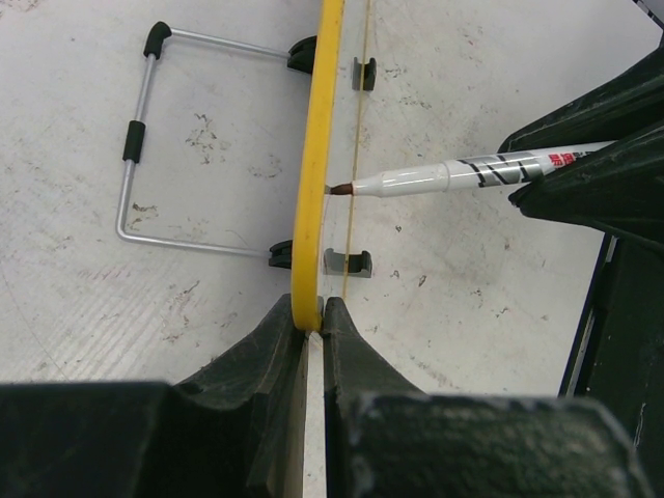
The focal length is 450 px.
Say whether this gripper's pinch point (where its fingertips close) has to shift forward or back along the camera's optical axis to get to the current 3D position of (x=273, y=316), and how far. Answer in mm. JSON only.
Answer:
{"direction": "back", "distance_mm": 29}

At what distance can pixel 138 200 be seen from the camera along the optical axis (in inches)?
11.25

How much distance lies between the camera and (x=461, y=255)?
1.216 feet

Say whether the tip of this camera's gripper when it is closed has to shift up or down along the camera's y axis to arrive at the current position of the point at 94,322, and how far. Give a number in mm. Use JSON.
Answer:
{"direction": "down", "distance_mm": 24}

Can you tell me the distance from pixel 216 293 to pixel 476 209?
0.232 meters

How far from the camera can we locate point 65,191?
0.271 metres

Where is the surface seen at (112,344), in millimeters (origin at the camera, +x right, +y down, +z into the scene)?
(-129, 56, 261)

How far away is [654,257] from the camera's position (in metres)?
0.455

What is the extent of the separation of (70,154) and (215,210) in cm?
9.4

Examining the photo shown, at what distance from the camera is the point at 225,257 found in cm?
29.8

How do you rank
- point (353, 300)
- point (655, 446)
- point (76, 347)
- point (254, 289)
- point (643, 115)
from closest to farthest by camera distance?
1. point (643, 115)
2. point (76, 347)
3. point (254, 289)
4. point (353, 300)
5. point (655, 446)

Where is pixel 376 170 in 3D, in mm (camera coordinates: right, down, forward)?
(35, -62, 360)

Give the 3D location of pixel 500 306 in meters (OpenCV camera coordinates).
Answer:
(0.140, 0.048, 0.373)

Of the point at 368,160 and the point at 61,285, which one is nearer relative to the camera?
the point at 61,285

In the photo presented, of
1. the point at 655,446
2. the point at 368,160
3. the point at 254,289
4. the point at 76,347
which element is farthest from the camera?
the point at 655,446

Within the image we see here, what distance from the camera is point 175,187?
297 millimetres

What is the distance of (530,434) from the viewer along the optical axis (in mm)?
31

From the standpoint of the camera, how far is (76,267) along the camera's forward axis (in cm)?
26.3

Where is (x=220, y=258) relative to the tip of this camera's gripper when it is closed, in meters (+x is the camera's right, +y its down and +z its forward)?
(-0.068, -0.012, 0.147)

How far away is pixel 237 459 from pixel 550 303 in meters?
0.399

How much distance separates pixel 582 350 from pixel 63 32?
0.474 metres

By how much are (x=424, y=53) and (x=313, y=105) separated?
352 mm

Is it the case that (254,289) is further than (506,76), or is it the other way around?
(506,76)

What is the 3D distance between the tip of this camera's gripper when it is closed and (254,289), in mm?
158

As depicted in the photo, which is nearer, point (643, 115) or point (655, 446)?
point (643, 115)

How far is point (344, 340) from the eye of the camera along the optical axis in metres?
0.101

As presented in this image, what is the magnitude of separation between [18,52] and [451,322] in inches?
13.81
